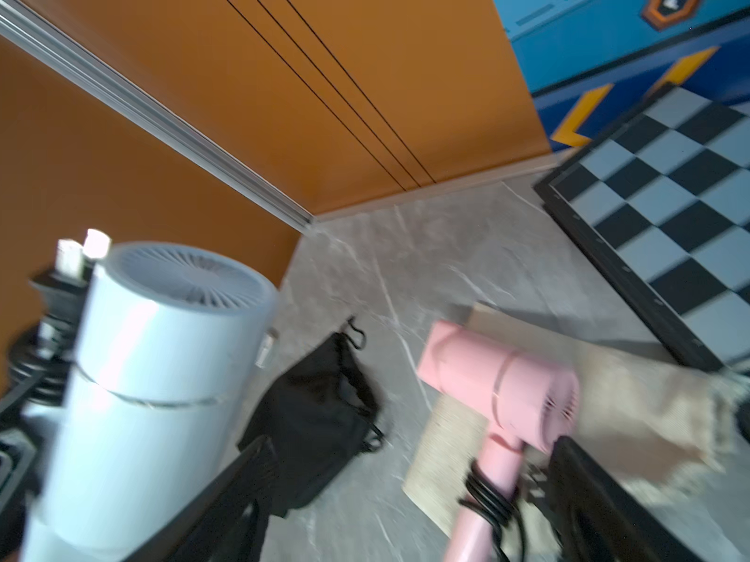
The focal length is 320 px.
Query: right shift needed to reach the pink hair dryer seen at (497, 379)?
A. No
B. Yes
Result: B
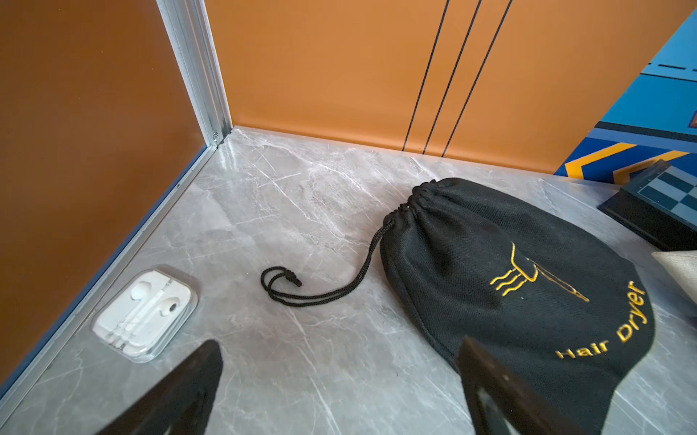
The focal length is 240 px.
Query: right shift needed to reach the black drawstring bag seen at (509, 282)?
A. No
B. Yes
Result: B
